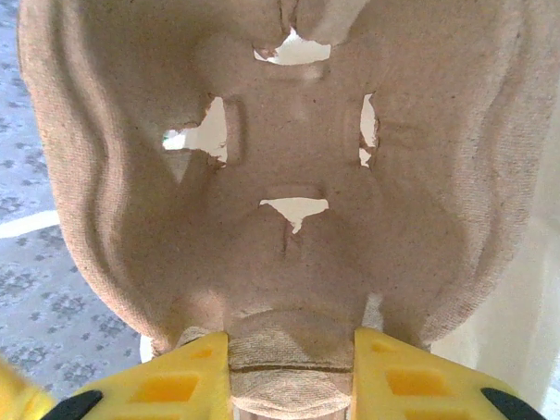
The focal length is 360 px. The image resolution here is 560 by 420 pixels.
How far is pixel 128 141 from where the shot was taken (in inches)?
3.10

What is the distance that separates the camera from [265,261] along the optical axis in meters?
0.099

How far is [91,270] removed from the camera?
0.267 ft

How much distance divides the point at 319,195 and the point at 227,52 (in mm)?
50

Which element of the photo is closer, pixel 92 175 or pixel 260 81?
pixel 92 175

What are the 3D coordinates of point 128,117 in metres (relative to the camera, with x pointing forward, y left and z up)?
(0.079, 0.033, 0.020)

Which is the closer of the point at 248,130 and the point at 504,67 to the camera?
the point at 504,67

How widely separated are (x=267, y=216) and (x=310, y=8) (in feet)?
0.192

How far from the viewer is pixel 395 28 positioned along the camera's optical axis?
0.089 metres

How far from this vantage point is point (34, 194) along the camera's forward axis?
1.836ft

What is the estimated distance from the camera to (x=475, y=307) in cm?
8.2

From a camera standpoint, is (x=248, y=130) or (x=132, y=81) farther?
(x=248, y=130)

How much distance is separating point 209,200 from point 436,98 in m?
0.069

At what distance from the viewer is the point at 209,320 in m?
0.092

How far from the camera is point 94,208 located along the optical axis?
0.259ft

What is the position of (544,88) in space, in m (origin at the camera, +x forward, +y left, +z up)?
(0.069, -0.052, 0.024)

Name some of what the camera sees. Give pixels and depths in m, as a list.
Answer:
- brown pulp cup carrier (286, 158): 0.114 m

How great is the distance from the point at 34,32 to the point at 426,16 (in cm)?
8.1
